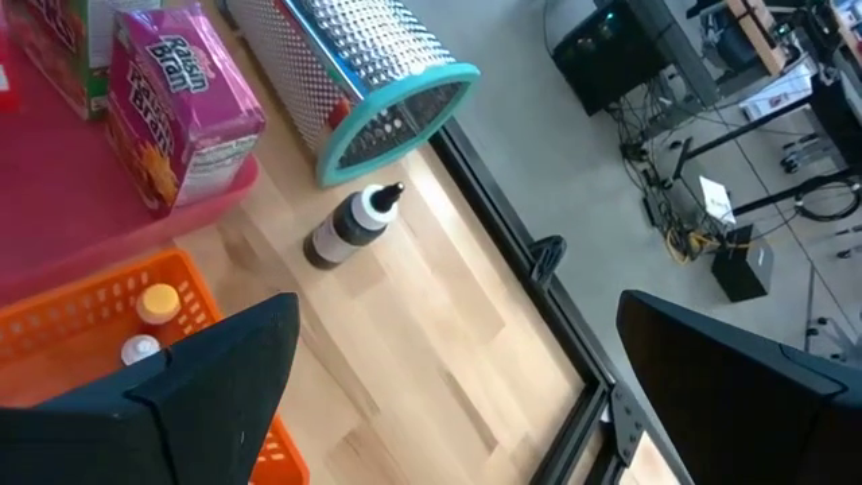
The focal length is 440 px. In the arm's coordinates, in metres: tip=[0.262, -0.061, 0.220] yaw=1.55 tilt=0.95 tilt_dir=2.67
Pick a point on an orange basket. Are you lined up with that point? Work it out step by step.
Orange basket: pixel (81, 324)
Going straight down, the gripper lands at: (259, 399)
Gap right in the picture ≈ -0.106 m
Gap up in the picture ≈ 0.031 m
Picture right, in the arm's axes = (cos(yaw), sin(yaw)) = (cos(1.55), sin(1.55)) = (0.021, 1.000)
Picture up, in the arm's axes = (-sin(yaw), cos(yaw)) = (-1.000, 0.021)
Move = gap right × picture right + gap up × picture up = -0.106 × (0.021, 1.000) + 0.031 × (-1.000, 0.021) = (-0.033, -0.105) m
Target = tip + move = (0.262, -0.061) + (-0.033, -0.105) = (0.229, -0.166) m
Distance to move = √((-0.033)² + (-0.105)²) = 0.110 m
Lined up (within 0.02 m)? 0.110 ≥ 0.02, so no
